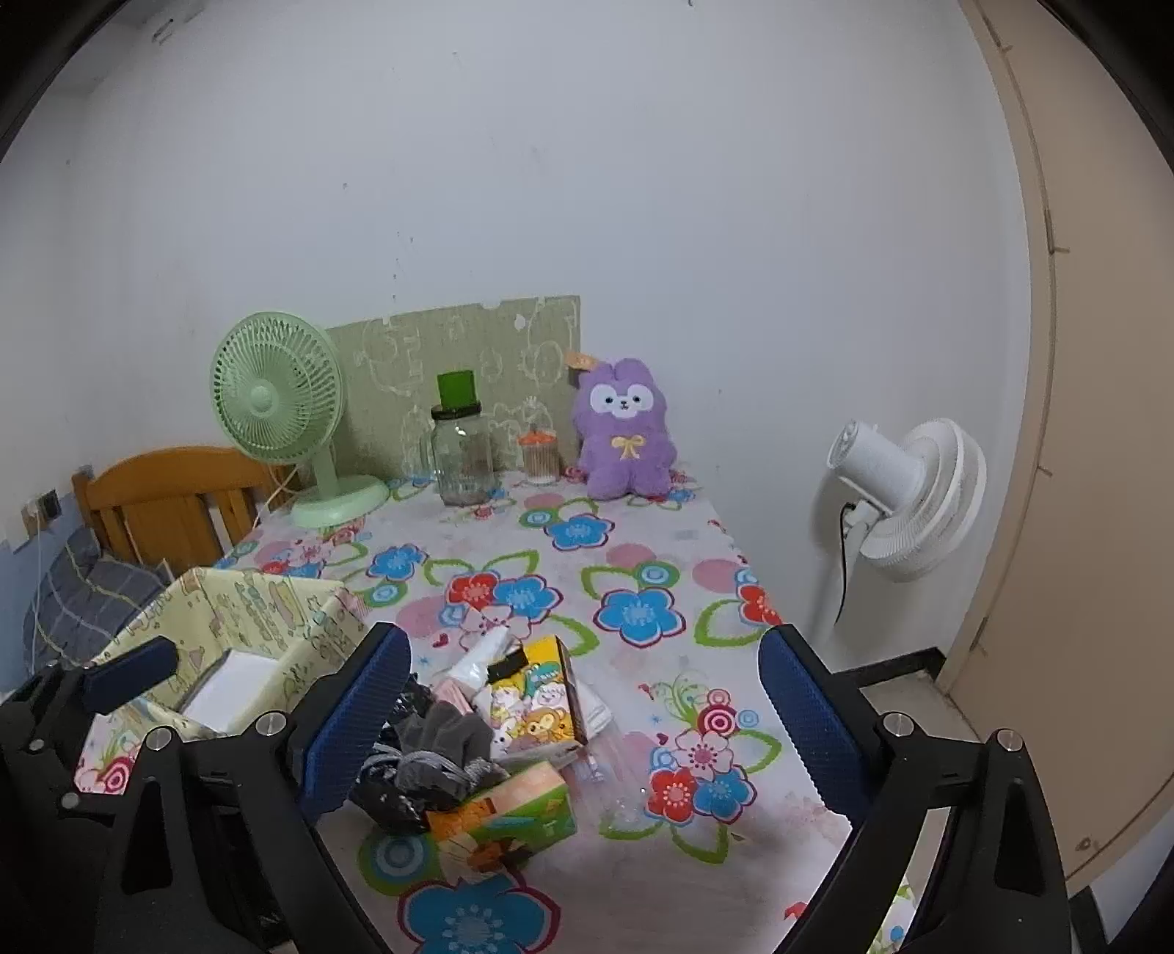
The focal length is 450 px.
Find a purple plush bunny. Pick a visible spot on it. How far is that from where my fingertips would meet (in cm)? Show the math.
Where the fingertips would meet: at (587, 627), depth ≈ 12.9 cm
Purple plush bunny: at (624, 434), depth ≈ 61.9 cm
Forward = object depth − fingertip depth = 61.9 − 12.9 = 49.0 cm
Right of the fingertips ≈ 5.6 cm
Down from the fingertips ≈ -13.2 cm
Distance = √(forward² + right² + down²) = √(49.0² + 5.6² + (-13.2)²) = 51.1 cm
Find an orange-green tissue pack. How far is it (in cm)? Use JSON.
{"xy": [507, 815], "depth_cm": 17.5}
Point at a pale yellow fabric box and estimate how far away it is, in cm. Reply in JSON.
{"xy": [250, 617], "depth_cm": 30.2}
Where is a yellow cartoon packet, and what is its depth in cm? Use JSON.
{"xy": [536, 698], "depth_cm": 23.6}
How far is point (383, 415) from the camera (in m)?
0.727
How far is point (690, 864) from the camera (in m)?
0.182
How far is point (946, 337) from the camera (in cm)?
67.0
